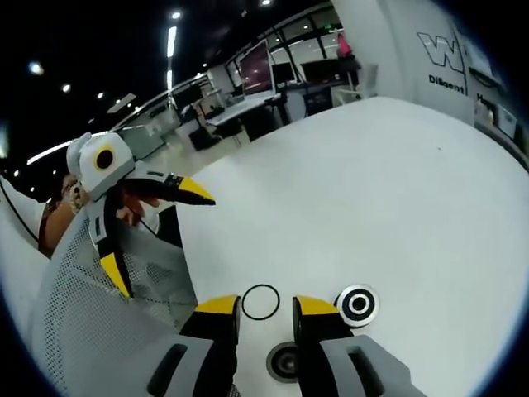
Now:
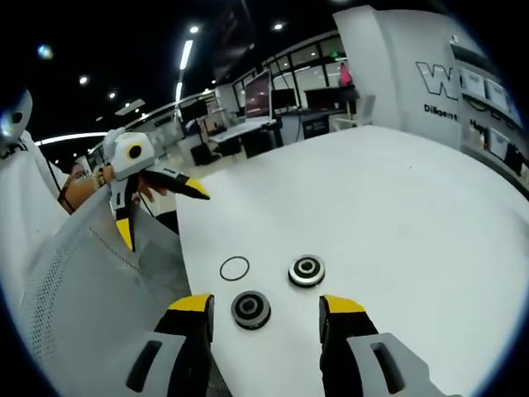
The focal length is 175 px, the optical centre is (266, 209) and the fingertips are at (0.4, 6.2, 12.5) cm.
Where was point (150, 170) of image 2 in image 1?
[132, 178]
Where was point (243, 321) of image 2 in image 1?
[281, 378]
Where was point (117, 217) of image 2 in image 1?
[101, 254]
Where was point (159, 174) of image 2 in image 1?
[143, 180]
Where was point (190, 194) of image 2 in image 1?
[189, 201]
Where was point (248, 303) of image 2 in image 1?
[287, 361]
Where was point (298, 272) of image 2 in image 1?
[349, 312]
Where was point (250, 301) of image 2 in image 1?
[289, 358]
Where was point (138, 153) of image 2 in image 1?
[109, 160]
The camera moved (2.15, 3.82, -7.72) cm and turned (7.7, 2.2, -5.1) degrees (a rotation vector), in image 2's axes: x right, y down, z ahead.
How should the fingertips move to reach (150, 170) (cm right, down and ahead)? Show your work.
Same point in image 1: (132, 178)
Lens distortion: too large to triangulate
Depth ~ 23.5 cm
Right of the camera ~ -18.9 cm
Down from the camera ~ -6.3 cm
From the fingertips = (right, down, depth) - fingertips = (-18.9, -6.3, 23.5) - (0.4, 6.2, 12.5) = (-19.3, -12.5, 11.0) cm
Between the fingers? no
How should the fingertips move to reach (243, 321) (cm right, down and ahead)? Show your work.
Same point in image 1: (281, 378)
Lens distortion: too large to triangulate
Depth ~ 15.1 cm
Right of the camera ~ -2.4 cm
Down from the camera ~ 11.4 cm
From the fingertips = (right, down, depth) - fingertips = (-2.4, 11.4, 15.1) - (0.4, 6.2, 12.5) = (-2.8, 5.2, 2.6) cm
Between the fingers? no
